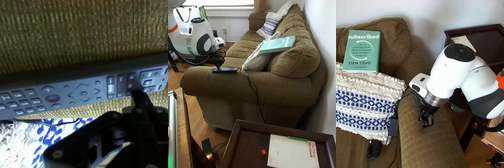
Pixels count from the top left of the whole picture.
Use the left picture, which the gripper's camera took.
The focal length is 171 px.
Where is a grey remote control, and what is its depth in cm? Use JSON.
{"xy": [77, 92], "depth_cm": 14.8}
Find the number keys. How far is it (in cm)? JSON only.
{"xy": [24, 102], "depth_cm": 14.3}
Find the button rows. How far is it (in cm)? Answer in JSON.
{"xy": [120, 82], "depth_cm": 15.0}
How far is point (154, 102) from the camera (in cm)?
19.5
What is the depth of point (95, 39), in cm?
13.9
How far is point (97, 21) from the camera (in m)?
0.13
